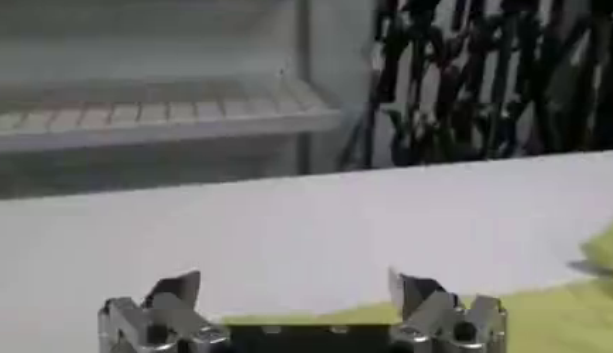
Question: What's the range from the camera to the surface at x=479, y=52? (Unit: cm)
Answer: 114 centimetres

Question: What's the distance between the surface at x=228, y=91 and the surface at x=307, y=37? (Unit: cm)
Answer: 24 centimetres

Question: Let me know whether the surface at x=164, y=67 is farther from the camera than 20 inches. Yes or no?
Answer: yes

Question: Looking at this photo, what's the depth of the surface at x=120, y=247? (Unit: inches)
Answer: 15 inches

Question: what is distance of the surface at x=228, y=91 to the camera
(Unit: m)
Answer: 1.11 metres

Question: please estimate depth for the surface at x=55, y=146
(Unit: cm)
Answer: 82 centimetres

